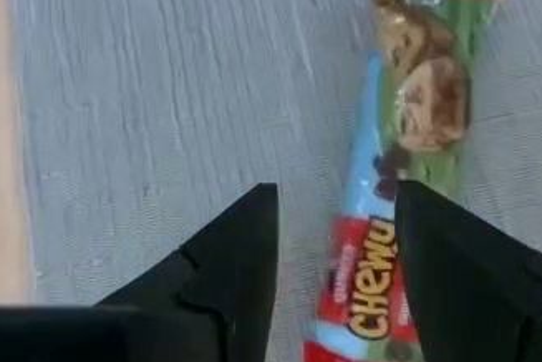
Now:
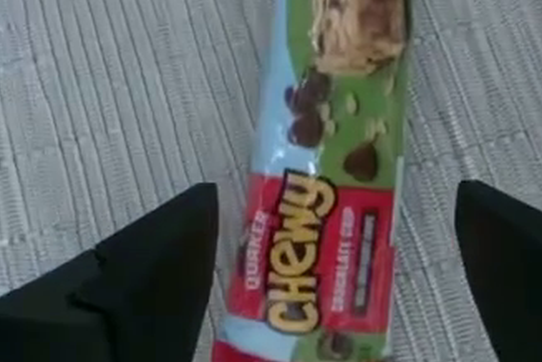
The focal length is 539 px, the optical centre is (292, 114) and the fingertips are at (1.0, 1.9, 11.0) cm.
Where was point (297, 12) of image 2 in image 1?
[383, 100]
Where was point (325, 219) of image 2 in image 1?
[398, 256]
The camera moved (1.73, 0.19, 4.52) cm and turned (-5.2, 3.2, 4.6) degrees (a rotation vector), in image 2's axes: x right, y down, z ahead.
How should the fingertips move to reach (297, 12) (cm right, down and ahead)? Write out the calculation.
Match in image 1: (383, 100)
Lens distortion: small
Corrected for the turn = (383, 100) rotated by (5.2, -3.2, -4.6) degrees = (349, 45)
Shift in x = 349 - 297 = 52 px
Pixels from centre = 349 - 292 = 57 px
Depth = (focal length * move right - pixels from centre * move ahead) / shift = (539 * 1.73 - 57 * 4.52) / 52 = (932.47 - 257.64) / 52 = 674.83 / 52 = 13.0 cm
Right of the camera = (x - centre x) * depth / focal length = (297 - 292) * 13.0 / 539 = 0.1 cm
Down from the camera = (y - centre y) * depth / focal length = (12 - 114) * 13.0 / 539 = -2.5 cm
From the fingertips = (right, down, depth) - fingertips = (0.1, -2.5, 13.0) - (1.0, 1.9, 11.0) = (-0.9, -4.4, 2.0) cm
Between the fingers? no
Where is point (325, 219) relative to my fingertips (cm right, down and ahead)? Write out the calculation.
Match in image 1: (398, 256)
Lens distortion: small
Corrected for the turn = (398, 256) rotated by (5.2, -3.2, -4.6) degrees = (374, 196)
Shift in x = 374 - 325 = 49 px
Pixels from centre = 374 - 292 = 82 px
Depth = (focal length * move right - pixels from centre * move ahead) / shift = (539 * 1.73 - 82 * 4.52) / 49 = (932.47 - 370.64) / 49 = 561.83 / 49 = 11.5 cm
Right of the camera = (x - centre x) * depth / focal length = (325 - 292) * 11.5 / 539 = 0.7 cm
Down from the camera = (y - centre y) * depth / focal length = (219 - 114) * 11.5 / 539 = 2.2 cm
From the fingertips = (right, down, depth) - fingertips = (0.7, 2.2, 11.5) - (1.0, 1.9, 11.0) = (-0.3, 0.3, 0.5) cm
Between the fingers? yes
